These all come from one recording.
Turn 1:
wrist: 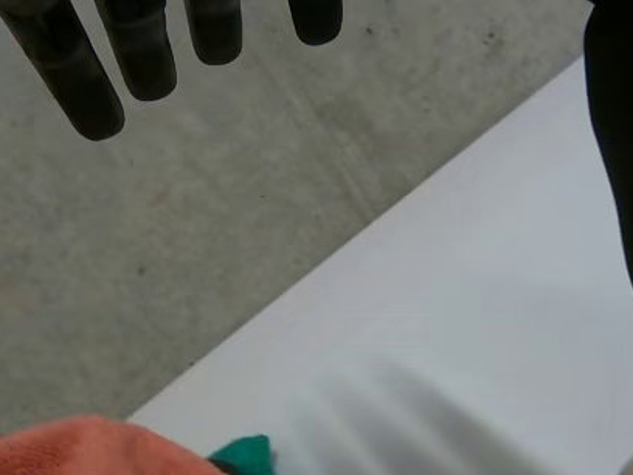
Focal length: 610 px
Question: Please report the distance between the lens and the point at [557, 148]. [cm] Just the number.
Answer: 48.8

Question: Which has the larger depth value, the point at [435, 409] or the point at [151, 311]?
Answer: point at [151, 311]

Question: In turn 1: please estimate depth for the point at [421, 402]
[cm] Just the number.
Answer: 30.7

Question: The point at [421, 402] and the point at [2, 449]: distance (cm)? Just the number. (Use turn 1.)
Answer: 19.1

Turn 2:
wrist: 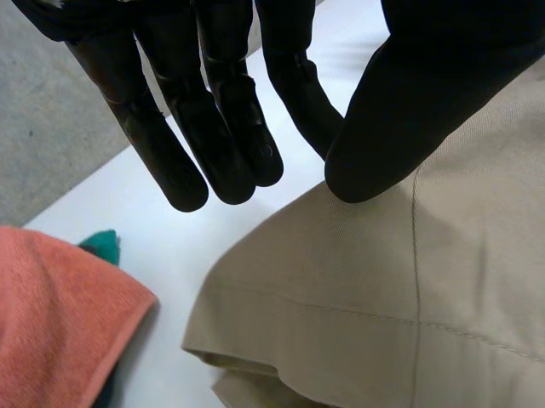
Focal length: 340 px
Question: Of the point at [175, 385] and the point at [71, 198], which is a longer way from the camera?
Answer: point at [71, 198]

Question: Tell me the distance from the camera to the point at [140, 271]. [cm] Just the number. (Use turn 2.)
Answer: 31.5

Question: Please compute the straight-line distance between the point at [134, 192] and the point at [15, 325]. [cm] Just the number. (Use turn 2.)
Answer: 25.6

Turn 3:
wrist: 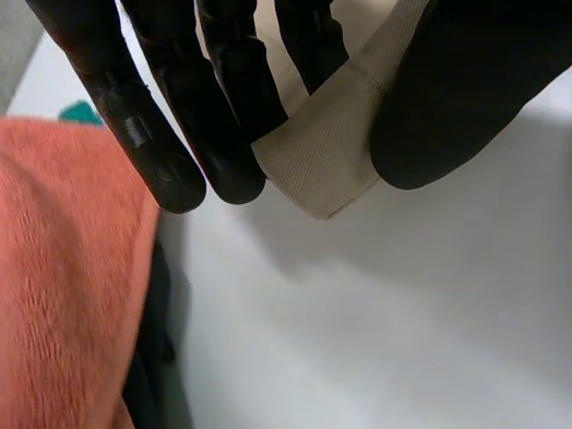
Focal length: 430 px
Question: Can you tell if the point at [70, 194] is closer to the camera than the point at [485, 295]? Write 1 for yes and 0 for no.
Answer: 0

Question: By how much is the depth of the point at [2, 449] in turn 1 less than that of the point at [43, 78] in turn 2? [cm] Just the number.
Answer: 24.2

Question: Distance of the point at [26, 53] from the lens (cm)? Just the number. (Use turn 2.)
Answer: 46.0

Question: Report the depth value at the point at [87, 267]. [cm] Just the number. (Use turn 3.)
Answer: 18.7

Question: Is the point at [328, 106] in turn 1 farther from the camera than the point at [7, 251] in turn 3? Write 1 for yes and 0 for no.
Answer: 1

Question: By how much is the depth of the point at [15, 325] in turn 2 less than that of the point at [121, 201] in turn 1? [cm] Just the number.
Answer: 34.6

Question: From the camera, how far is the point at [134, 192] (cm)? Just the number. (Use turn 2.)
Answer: 43.9

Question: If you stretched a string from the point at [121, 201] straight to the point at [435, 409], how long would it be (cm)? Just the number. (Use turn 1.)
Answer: 36.1

